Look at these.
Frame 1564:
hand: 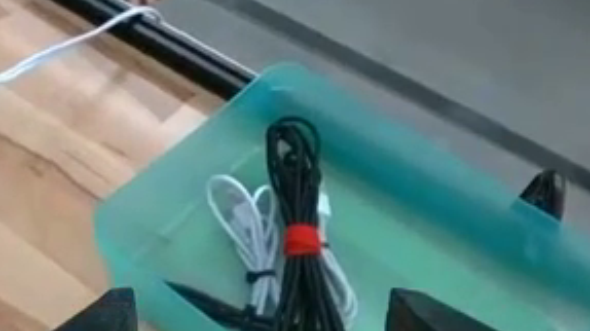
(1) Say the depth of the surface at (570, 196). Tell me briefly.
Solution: Roughly 174.6 cm from the viewpoint.
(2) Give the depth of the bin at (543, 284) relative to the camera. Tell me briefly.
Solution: 42.9 cm.
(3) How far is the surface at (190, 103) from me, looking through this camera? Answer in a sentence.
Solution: That's 50.3 cm.
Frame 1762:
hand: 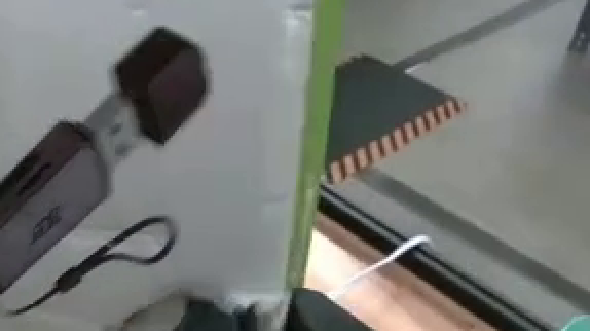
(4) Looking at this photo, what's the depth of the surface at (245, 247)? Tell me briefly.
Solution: About 10.1 cm.
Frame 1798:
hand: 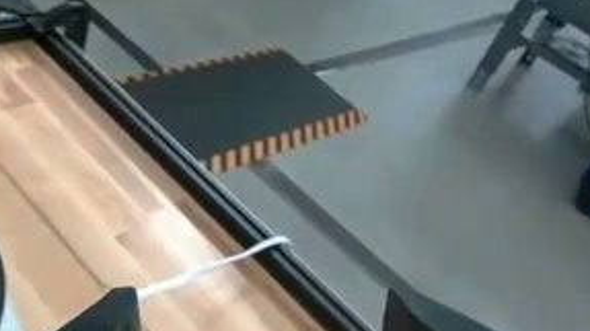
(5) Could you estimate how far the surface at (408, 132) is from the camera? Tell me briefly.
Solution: About 272.4 cm.
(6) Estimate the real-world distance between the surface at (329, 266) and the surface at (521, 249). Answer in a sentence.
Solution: The distance is about 78.0 cm.
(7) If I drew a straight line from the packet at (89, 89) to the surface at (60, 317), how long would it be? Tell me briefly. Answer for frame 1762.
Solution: 4.0 cm
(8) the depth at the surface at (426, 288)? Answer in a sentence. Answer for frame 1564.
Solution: Its depth is about 43.1 cm.
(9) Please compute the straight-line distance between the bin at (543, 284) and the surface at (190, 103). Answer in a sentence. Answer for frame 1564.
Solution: I'd say 27.1 cm.
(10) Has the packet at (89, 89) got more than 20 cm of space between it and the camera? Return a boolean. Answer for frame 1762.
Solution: false
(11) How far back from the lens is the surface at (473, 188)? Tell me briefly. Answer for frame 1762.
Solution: About 223.2 cm.
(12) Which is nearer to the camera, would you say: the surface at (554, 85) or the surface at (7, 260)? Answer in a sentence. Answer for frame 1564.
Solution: The surface at (7, 260) is nearer the lens.
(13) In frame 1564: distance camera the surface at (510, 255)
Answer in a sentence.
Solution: That's 43.5 cm.
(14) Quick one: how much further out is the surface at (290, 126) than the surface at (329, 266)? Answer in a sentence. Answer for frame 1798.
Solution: It's 43.6 cm deeper.
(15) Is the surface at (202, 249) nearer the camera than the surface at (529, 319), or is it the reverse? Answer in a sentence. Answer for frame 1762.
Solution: That's the surface at (202, 249).
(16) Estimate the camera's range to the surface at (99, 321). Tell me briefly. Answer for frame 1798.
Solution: Roughly 8.7 cm.
